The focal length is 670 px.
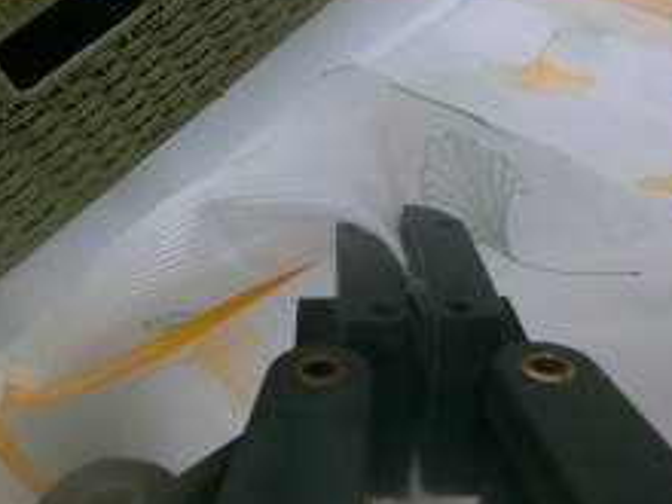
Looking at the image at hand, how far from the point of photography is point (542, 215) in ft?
0.992

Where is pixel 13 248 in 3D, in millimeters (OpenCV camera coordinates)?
(-168, -2, 346)

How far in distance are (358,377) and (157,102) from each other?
329 millimetres

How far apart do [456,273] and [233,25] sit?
329 mm

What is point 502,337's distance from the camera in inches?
3.18

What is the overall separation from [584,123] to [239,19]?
0.662 feet

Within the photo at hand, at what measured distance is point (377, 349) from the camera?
8.2 centimetres

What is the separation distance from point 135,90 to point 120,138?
0.028m

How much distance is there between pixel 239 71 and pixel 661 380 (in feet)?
0.925

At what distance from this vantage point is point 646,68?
0.339 meters

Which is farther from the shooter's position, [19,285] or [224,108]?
[224,108]

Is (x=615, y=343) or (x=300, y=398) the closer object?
(x=300, y=398)

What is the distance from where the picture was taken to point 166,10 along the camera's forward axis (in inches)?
13.63

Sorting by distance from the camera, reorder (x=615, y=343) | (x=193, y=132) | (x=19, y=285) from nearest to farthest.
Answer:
(x=615, y=343), (x=19, y=285), (x=193, y=132)

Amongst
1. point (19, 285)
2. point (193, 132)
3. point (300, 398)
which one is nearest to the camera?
point (300, 398)

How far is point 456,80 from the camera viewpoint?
36.1 cm

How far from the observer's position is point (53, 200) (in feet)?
1.147

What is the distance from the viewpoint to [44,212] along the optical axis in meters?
0.350

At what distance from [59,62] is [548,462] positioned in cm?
35.3

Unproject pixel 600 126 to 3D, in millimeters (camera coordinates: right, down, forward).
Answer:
(131, -62, 325)

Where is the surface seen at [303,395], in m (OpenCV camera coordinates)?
(-0.003, 0.015, 0.068)

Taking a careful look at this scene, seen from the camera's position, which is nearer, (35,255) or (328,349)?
(328,349)

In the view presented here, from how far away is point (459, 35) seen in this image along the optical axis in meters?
0.381
